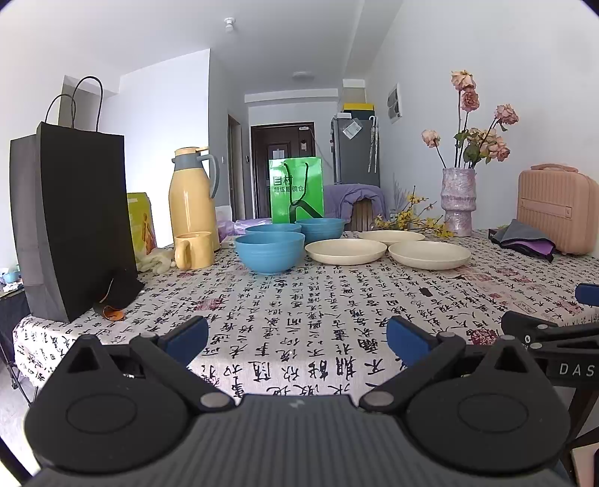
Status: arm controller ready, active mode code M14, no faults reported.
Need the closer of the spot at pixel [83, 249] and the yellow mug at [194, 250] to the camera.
spot at pixel [83, 249]
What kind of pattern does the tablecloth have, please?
It is covered in dark, calligraphy-like characters with some reddish marks on a pale background.
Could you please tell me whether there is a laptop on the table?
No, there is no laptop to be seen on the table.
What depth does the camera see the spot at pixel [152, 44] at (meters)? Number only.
2.190
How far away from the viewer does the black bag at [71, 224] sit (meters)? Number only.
0.355
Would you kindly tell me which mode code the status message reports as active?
Mode code M14.
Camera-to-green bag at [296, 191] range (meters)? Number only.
0.892
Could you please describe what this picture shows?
A black gripper with blue pads faces a cloth-covered table holding bowls, plates, bags, a jug, a mug, a vase of flowers and a small pink case, with a door in the background.
